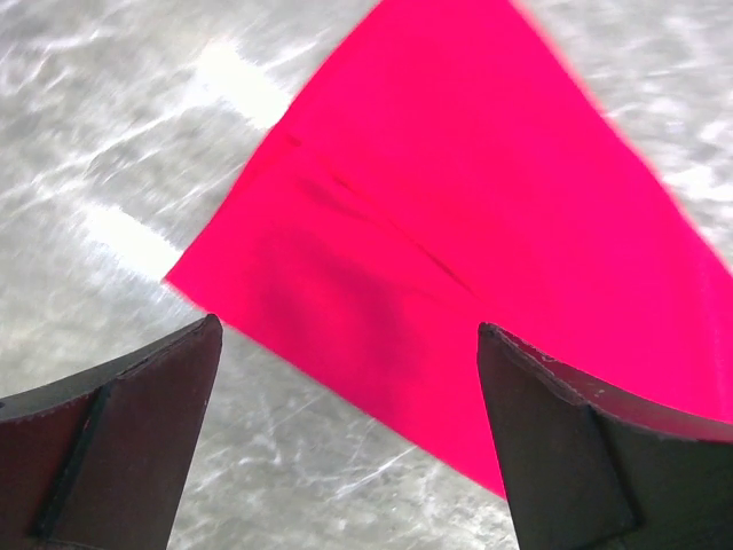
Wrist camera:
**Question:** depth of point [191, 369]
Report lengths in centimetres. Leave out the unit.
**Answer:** 12.6

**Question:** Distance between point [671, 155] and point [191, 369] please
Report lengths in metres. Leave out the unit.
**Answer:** 0.305

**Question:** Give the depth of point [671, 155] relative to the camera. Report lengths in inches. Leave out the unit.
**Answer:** 11.0

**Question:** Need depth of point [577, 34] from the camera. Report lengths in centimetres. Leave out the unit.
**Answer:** 25.2

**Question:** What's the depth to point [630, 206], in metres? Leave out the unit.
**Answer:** 0.275

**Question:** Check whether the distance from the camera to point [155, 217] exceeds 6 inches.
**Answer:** Yes.

